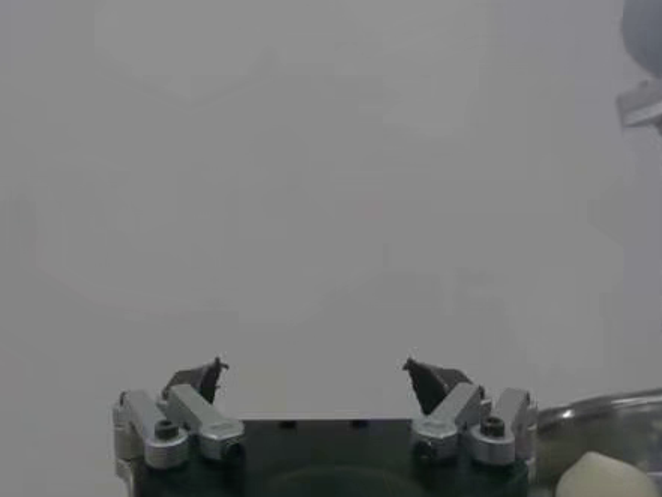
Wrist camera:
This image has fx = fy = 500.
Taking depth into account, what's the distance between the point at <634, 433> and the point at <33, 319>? approximately 630 millimetres
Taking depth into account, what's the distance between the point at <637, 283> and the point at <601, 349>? approximately 100 millimetres
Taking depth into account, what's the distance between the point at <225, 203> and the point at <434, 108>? approximately 280 millimetres
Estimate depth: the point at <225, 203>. approximately 570 millimetres
